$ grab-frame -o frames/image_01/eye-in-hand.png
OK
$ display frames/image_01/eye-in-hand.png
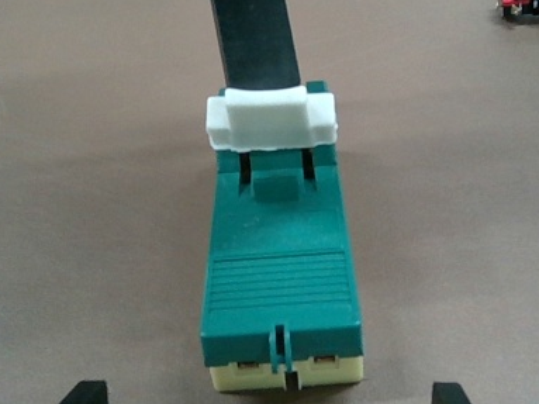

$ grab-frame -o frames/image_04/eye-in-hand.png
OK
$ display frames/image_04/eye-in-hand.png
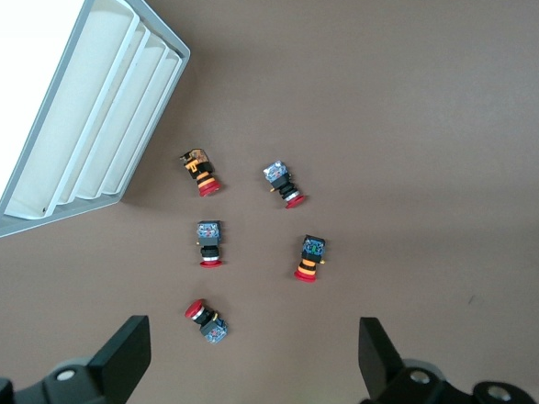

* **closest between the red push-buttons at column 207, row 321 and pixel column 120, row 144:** pixel column 120, row 144
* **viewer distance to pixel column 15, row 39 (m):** 0.32
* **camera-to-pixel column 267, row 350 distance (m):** 0.66
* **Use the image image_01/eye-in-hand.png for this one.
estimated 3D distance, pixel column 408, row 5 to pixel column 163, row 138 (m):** 0.21
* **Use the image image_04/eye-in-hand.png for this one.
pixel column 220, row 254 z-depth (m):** 0.63
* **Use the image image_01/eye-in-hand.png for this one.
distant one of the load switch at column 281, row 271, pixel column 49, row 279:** pixel column 49, row 279
